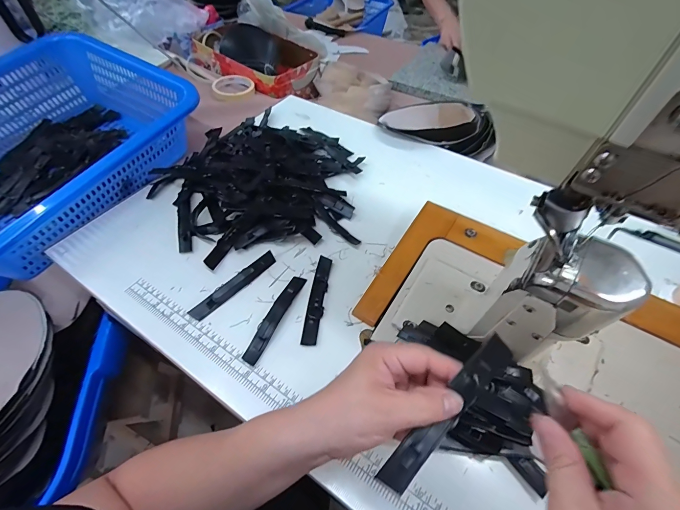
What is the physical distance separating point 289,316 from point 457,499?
0.240 metres

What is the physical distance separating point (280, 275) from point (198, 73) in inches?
25.96

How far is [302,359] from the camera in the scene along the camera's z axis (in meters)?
0.373

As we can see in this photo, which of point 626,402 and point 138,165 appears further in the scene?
point 138,165

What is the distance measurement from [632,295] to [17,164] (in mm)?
846

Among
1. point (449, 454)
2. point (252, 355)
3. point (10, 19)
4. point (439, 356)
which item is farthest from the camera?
point (10, 19)

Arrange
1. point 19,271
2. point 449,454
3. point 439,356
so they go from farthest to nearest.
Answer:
point 19,271
point 449,454
point 439,356

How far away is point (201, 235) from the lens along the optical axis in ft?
1.582

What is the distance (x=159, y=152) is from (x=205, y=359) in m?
0.384

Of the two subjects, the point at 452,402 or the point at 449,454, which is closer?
the point at 452,402

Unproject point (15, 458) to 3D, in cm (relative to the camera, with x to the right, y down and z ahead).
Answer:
(-42.0, 26.3, 43.7)

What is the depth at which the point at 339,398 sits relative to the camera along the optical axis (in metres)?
0.229

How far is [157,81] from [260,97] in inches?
9.54

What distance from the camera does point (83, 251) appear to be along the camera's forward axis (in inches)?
18.55

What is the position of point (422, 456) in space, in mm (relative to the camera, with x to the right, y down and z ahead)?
(54, 132, 221)

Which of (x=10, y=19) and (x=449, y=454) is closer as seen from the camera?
(x=449, y=454)

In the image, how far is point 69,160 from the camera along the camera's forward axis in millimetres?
598

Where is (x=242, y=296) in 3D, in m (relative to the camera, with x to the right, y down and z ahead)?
(-0.122, 0.052, 0.422)

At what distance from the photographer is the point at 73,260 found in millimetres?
463

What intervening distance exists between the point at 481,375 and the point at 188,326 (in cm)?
32.2

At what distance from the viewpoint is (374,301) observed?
1.353ft

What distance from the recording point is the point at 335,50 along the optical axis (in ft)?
3.493

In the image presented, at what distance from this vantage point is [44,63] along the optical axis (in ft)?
2.016
